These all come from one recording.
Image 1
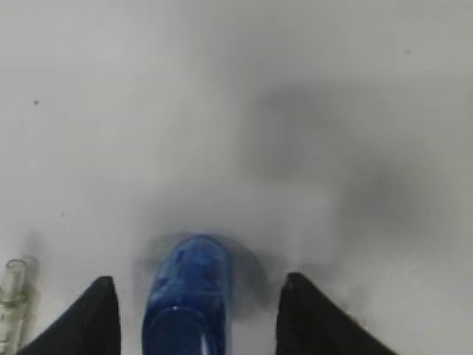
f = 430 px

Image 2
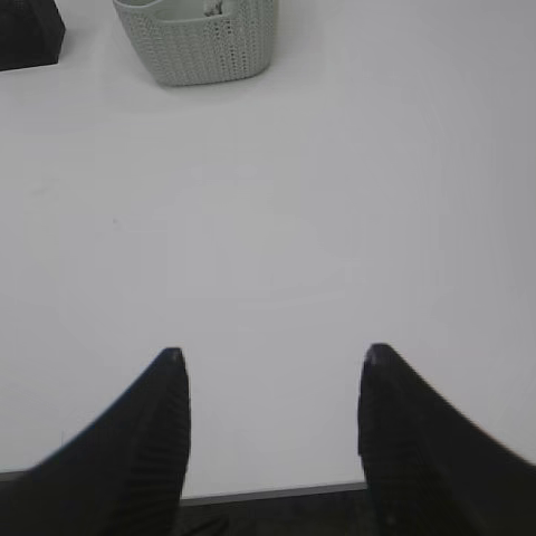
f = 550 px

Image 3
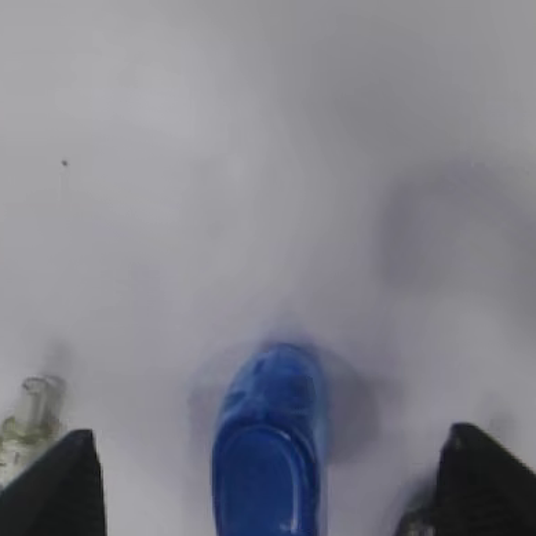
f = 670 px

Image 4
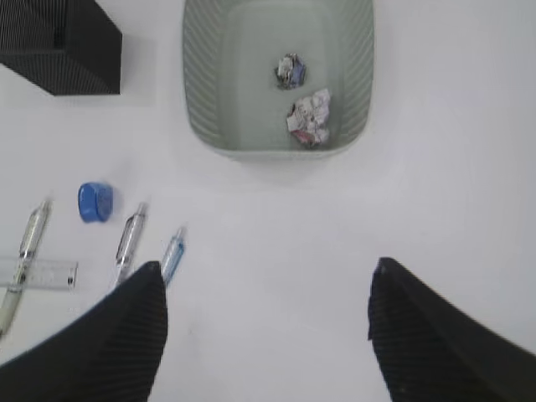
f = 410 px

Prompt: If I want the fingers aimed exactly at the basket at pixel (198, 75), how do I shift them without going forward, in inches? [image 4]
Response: 2.2 left; 0.3 up

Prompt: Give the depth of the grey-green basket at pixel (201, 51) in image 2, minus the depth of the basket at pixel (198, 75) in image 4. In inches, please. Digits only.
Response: 5.2

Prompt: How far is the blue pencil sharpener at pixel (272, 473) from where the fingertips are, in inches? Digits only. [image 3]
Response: 0.3

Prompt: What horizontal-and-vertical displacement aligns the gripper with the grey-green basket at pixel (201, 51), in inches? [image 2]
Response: 2.2 left; 1.1 up

